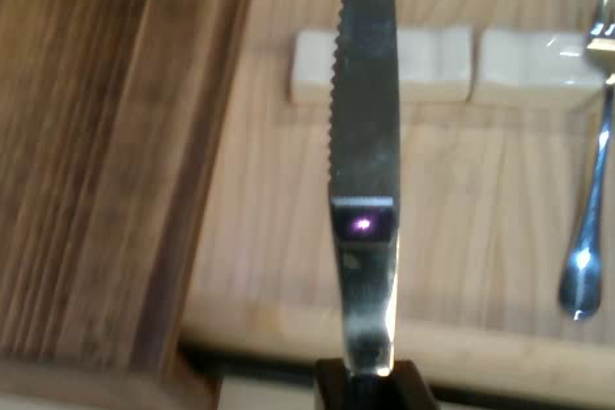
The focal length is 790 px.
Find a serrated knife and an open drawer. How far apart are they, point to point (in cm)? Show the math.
Serrated knife: at (365, 151), depth ≈ 14.7 cm
Open drawer: at (461, 215), depth ≈ 45.6 cm
Offset in the image plane ≈ 10.9 cm
Depth offset = 45.6 − 14.7 = 30.9 cm
Distance = √(offset in the image plane² + depth offset²) = √(10.9² + 30.9²) = 32.8 cm
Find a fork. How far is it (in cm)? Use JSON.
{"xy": [582, 262], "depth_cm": 43.4}
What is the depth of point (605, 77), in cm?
44.7
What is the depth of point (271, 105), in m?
0.499
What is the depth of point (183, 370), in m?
0.374
